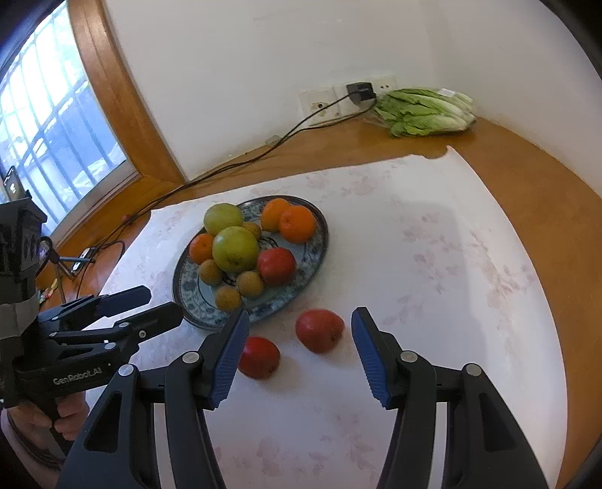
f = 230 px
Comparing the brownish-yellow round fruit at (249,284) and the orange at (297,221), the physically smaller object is the brownish-yellow round fruit.
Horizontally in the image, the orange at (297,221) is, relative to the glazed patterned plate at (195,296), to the right.
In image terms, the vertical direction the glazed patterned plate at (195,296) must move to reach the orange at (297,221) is up.
